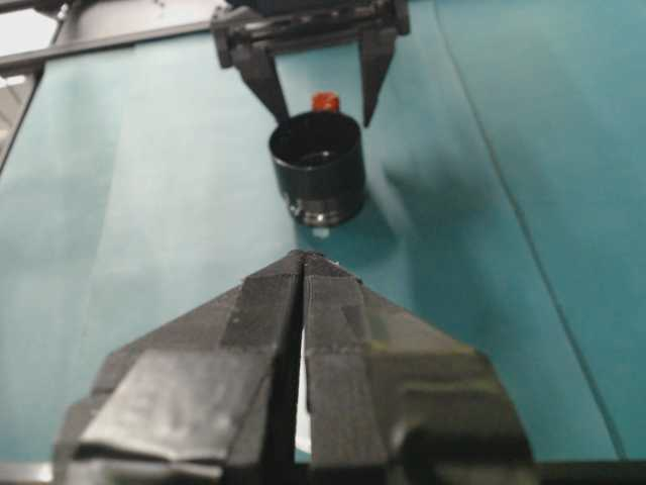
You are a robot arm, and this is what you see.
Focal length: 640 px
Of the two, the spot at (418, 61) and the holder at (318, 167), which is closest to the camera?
The holder at (318, 167) is in front.

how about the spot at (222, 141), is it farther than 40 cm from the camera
yes

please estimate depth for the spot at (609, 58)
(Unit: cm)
Roughly 63.5 cm.

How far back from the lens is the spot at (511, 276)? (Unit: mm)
That's 452 mm.

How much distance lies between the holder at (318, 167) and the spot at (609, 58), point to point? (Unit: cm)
They're about 36.8 cm apart.

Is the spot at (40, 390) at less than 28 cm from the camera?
no

